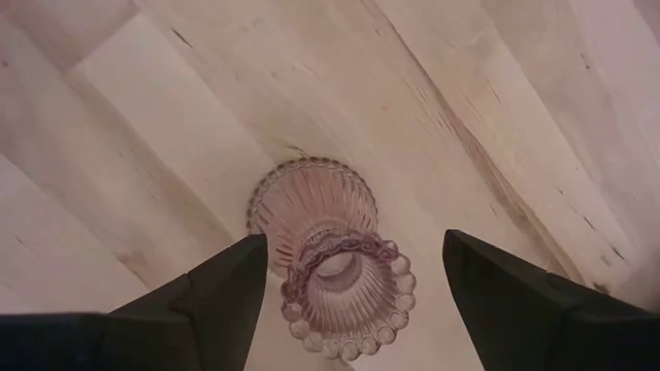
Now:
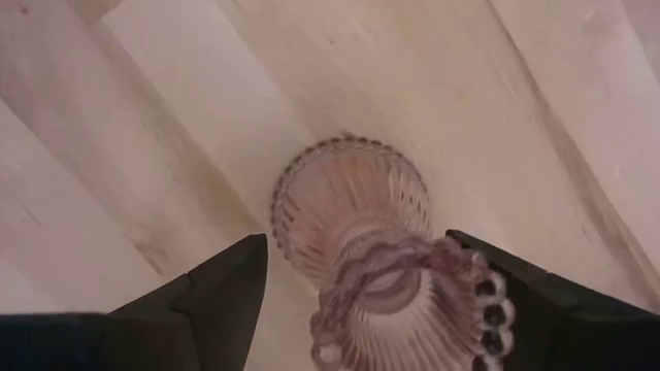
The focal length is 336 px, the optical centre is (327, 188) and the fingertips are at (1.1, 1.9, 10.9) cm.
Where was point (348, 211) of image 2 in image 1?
[309, 220]
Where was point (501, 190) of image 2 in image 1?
[428, 186]
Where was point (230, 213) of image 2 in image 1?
[208, 231]
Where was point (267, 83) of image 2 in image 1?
[227, 116]
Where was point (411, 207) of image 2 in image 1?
[362, 210]
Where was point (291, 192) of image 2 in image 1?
[261, 209]
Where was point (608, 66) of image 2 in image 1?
[494, 77]
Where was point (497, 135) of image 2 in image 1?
[418, 140]
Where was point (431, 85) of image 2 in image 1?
[362, 105]
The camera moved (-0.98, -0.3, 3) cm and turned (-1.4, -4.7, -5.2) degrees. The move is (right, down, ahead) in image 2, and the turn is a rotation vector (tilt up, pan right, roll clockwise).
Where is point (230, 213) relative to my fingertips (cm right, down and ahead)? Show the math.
In image 1: (208, 231)
Lens distortion: small
Corrected for the turn = (208, 231) rotated by (1.4, 4.7, 5.2) degrees = (236, 212)
Shift in x = 236 - 230 = 6 px, too small to triangulate
Estimated depth ~ 14.6 cm
Right of the camera = (x - centre x) * depth / focal length = (230 - 327) * 14.6 / 336 = -4.2 cm
Down from the camera = (y - centre y) * depth / focal length = (213 - 188) * 14.6 / 336 = 1.1 cm
From the fingertips = (right, down, depth) - fingertips = (-4.2, 1.1, 14.6) - (1.1, 1.9, 10.9) = (-5.3, -0.8, 3.7) cm
Is that point where the fingertips would close? no
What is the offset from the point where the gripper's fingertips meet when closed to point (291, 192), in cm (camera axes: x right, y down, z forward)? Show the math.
In image 1: (261, 209)
Lens distortion: small
Corrected for the turn = (261, 209) rotated by (1.4, 4.7, 5.2) degrees = (288, 196)
Shift in y = 196 - 192 = 4 px, too small to triangulate
Estimated depth ~ 14.2 cm
Right of the camera = (x - centre x) * depth / focal length = (291 - 327) * 14.2 / 336 = -1.5 cm
Down from the camera = (y - centre y) * depth / focal length = (192 - 188) * 14.2 / 336 = 0.2 cm
From the fingertips = (right, down, depth) - fingertips = (-1.5, 0.2, 14.2) - (1.1, 1.9, 10.9) = (-2.6, -1.7, 3.3) cm
Is that point where the fingertips would close? no
